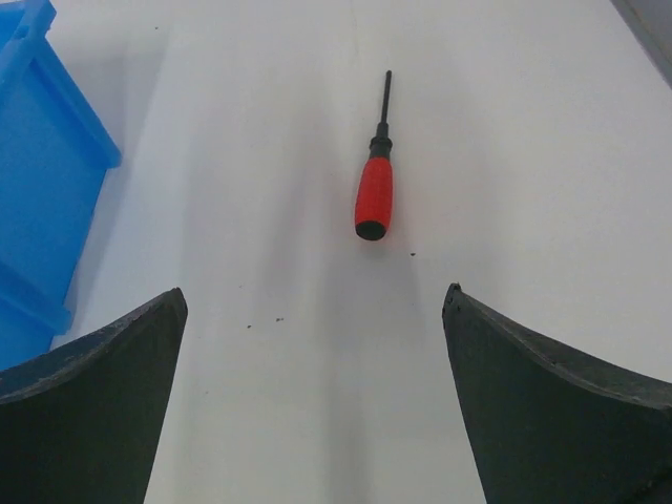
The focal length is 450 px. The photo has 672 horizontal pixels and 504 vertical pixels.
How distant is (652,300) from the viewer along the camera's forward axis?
24.8 centimetres

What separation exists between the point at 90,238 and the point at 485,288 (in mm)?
260

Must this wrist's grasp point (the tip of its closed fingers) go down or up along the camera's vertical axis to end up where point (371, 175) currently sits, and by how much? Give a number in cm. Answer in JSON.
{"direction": "up", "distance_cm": 6.5}

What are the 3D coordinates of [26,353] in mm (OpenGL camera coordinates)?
(-166, -54, -234)

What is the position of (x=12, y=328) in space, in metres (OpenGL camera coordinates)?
(-0.169, -0.040, -0.228)

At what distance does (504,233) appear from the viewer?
278 millimetres

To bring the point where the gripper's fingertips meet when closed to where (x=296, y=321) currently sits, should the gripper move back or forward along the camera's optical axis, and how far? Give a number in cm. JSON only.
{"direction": "forward", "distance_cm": 11.0}

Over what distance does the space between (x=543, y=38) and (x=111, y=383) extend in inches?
16.05

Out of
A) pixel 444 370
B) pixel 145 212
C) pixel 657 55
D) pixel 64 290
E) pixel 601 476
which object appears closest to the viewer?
pixel 601 476

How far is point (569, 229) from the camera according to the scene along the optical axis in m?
0.28

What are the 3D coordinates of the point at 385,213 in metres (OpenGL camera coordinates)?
(0.029, 0.023, -0.271)

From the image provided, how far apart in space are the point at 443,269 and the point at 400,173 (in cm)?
7.8

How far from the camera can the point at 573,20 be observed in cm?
38.3

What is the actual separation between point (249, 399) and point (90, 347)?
0.15 metres

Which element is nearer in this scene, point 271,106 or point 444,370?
point 444,370

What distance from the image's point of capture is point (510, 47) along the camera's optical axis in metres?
0.37

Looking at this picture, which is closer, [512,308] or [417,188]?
[512,308]

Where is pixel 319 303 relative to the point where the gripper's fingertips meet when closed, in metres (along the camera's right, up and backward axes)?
(-0.002, -0.013, -0.115)

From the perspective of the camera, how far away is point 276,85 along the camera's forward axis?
37.3 cm

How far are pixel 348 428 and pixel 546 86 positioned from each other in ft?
0.94

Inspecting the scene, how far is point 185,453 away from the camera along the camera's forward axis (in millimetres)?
227

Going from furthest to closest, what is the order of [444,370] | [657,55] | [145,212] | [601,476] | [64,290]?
[657,55] > [145,212] > [64,290] > [444,370] > [601,476]

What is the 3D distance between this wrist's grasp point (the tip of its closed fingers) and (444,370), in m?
0.12

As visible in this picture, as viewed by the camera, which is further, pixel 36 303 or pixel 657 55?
pixel 657 55

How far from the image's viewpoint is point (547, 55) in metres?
0.36

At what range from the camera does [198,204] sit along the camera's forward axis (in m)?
0.31

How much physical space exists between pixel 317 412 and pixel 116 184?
0.23 meters
